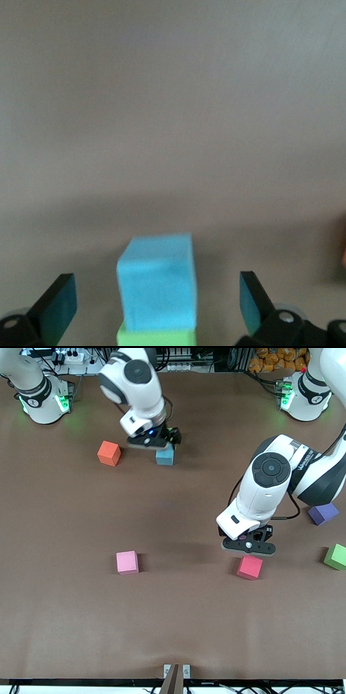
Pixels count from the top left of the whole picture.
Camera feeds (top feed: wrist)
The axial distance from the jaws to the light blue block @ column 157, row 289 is 4.5 centimeters.
